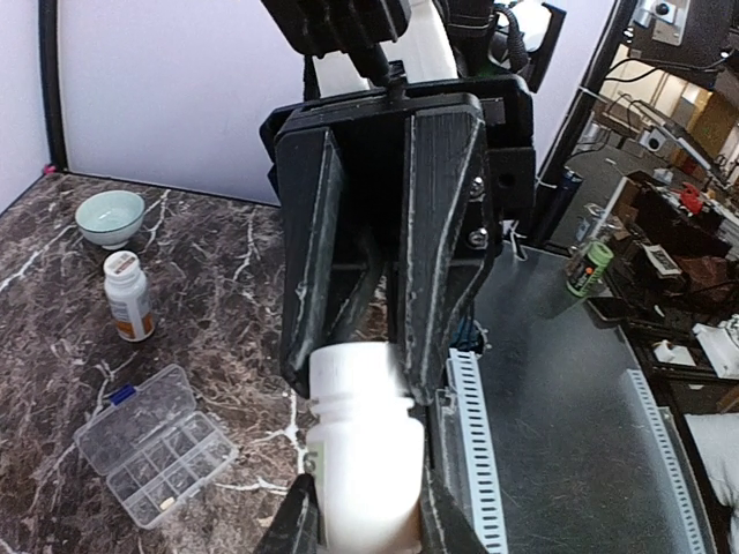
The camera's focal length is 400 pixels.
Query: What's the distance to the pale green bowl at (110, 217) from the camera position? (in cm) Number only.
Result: 52.6
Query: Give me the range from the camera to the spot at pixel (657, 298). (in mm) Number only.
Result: 2390
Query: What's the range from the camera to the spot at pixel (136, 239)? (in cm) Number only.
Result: 55.3
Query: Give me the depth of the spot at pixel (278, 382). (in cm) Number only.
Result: 44.2
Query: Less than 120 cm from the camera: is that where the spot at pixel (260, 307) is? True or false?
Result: true
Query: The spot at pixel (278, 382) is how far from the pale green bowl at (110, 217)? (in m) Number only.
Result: 0.373
